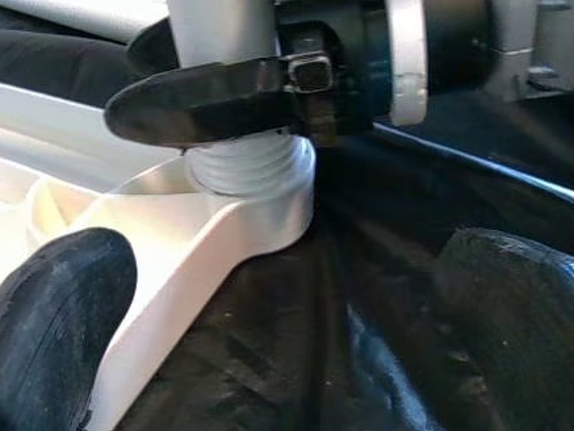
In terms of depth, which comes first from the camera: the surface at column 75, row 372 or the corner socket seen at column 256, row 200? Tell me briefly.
Closer: the surface at column 75, row 372
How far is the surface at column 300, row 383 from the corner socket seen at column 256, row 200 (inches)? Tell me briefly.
2.8 inches
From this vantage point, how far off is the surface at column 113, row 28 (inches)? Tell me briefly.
15.7 inches.
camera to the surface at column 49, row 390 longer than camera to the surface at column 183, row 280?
No.
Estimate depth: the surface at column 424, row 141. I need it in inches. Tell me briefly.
Estimated at 10.0 inches.
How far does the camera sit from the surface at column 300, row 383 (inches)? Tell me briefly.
The depth is 6.7 inches.
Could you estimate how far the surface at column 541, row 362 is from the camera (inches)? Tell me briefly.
The surface at column 541, row 362 sits about 3.0 inches away.
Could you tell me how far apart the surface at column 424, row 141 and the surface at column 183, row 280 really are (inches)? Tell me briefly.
Just about 5.4 inches.
